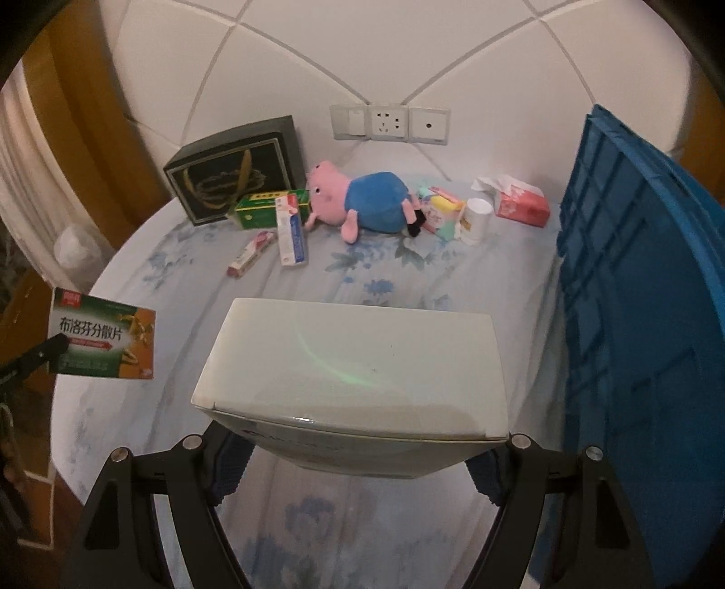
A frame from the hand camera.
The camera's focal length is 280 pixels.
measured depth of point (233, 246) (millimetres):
513
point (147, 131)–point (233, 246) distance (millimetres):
578
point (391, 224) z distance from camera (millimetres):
449
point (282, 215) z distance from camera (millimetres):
454
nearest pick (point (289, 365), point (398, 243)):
point (289, 365)
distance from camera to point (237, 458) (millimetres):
78
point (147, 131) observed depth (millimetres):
542
